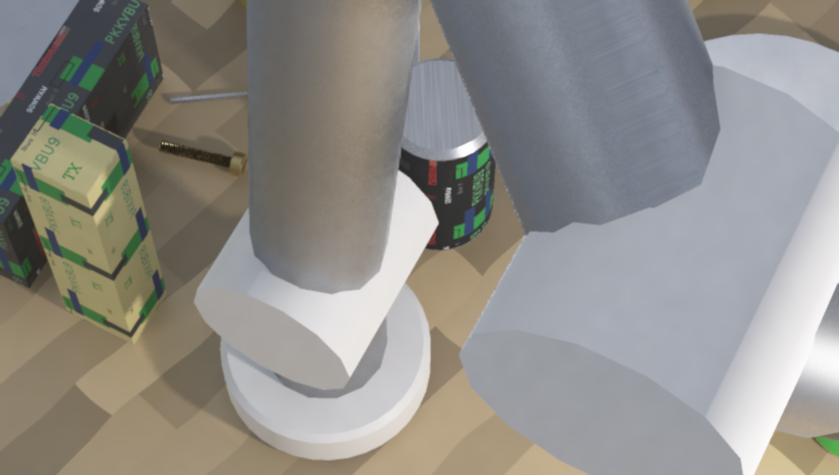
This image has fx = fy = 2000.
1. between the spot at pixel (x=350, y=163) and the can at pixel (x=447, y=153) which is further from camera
The can at pixel (x=447, y=153).
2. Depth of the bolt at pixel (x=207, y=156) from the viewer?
123.3 centimeters.
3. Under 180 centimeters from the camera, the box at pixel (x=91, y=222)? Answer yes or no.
Yes.
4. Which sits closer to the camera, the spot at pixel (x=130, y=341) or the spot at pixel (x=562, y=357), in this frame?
The spot at pixel (x=562, y=357).
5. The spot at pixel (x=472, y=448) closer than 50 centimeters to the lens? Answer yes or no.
No.
